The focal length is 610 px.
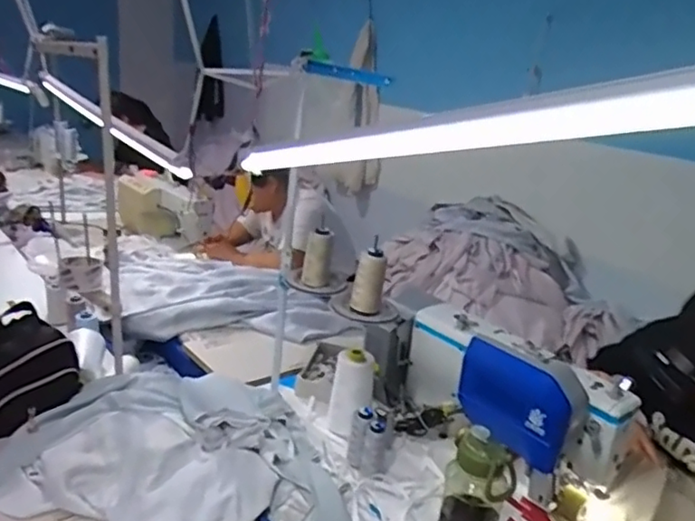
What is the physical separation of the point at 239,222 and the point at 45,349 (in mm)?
1321

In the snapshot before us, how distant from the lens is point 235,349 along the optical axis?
4.983 feet

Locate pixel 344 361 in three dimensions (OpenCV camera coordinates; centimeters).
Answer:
(-0.7, 19.7, 119.9)

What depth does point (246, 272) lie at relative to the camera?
1.877m

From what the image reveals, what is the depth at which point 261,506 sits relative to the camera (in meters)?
0.937

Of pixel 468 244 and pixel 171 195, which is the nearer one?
pixel 171 195

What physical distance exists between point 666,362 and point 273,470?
68.3cm

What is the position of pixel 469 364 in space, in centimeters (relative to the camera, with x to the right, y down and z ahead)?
(20.9, 17.9, 106.7)

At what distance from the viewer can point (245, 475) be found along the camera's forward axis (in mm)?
985

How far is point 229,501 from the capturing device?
0.929 meters

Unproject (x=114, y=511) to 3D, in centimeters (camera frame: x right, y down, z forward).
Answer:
(-34.5, 37.2, 89.1)

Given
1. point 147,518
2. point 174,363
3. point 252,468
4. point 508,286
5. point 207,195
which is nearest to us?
point 147,518

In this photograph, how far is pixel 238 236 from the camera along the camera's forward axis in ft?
7.942

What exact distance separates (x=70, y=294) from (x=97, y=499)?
0.720 meters

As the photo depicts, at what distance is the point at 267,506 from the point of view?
3.112ft

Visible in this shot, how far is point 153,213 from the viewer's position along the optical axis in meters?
2.352

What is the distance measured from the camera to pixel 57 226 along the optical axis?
228.7 centimetres

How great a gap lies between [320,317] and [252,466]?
741 millimetres

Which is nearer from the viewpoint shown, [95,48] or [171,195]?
[95,48]

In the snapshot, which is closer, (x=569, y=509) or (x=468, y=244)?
(x=569, y=509)

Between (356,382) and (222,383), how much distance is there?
0.267 meters

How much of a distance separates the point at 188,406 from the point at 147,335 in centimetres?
57.7

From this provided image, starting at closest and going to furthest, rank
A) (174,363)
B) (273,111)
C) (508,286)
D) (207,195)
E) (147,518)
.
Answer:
(147,518) < (273,111) < (174,363) < (207,195) < (508,286)
